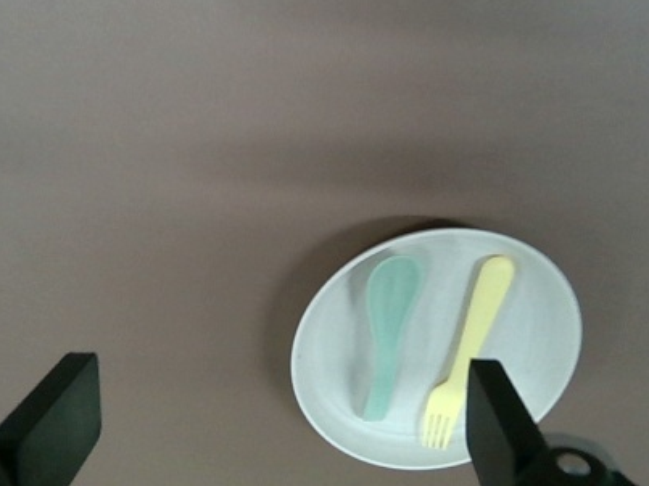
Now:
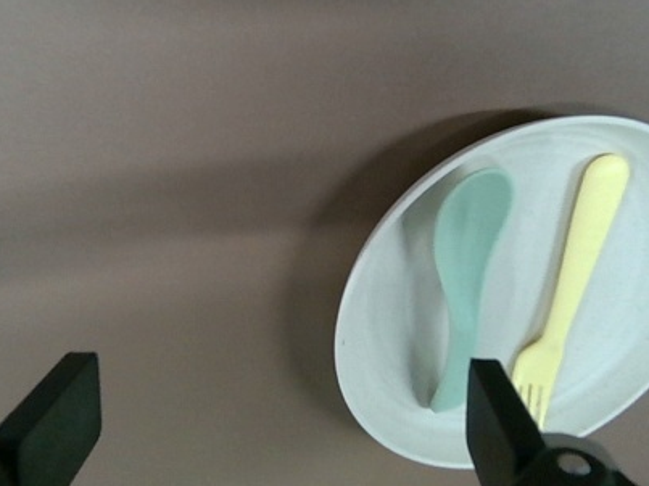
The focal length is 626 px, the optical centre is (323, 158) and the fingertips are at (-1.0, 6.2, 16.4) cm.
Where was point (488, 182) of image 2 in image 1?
[406, 264]
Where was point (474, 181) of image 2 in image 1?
[395, 261]
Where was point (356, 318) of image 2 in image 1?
[309, 341]
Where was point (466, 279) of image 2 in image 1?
[389, 328]
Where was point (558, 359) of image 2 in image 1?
[460, 399]
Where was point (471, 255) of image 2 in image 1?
[394, 311]
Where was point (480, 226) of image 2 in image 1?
[401, 292]
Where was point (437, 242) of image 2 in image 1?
[368, 298]
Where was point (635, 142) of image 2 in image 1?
[519, 252]
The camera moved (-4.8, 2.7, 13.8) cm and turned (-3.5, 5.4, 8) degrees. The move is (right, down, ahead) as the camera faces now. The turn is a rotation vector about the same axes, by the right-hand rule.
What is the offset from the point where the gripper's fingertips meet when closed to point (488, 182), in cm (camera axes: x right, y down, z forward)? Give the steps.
In image 1: (406, 264)
Lens distortion: small
Without the rotation = (406, 264) rotated by (3.5, -5.4, -8) degrees = (357, 216)
Disparity in x = 357 − 488 = -131 px
Pixels from centre = 357 − 323 = 34 px
Depth = (focal length × move right − pixels from centre × move ahead) / disparity = (626 × (-4.8) − 34 × 13.8) / (-131) = (-3004.8 − 469.2) / (-131) = -3474 / (-131) = 26.5 cm
Right of the camera = (x − centre x) × depth / focal length = (488 − 323) × 26.5 / 626 = 7.0 cm
Down from the camera = (y − centre y) × depth / focal length = (182 − 158) × 26.5 / 626 = 1.0 cm
From the fingertips = (right, down, depth) − fingertips = (7.0, 1.0, 26.5) − (-1.0, 6.2, 16.4) = (8.0, -5.2, 10.1) cm
Is that point where the fingertips would close? no
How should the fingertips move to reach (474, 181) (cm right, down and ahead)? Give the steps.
In image 1: (395, 261)
Lens distortion: small
Without the rotation = (395, 261) rotated by (3.5, -5.4, -8) degrees = (346, 215)
Disparity in x = 346 − 474 = -128 px
Pixels from centre = 346 − 323 = 23 px
Depth = (focal length × move right − pixels from centre × move ahead) / disparity = (626 × (-4.8) − 23 × 13.8) / (-128) = (-3004.8 − 317.4) / (-128) = -3322.2 / (-128) = 26.0 cm
Right of the camera = (x − centre x) × depth / focal length = (474 − 323) × 26.0 / 626 = 6.3 cm
Down from the camera = (y − centre y) × depth / focal length = (181 − 158) × 26.0 / 626 = 1.0 cm
From the fingertips = (right, down, depth) − fingertips = (6.3, 1.0, 26.0) − (-1.0, 6.2, 16.4) = (7.3, -5.2, 9.6) cm
Is that point where the fingertips would close? no
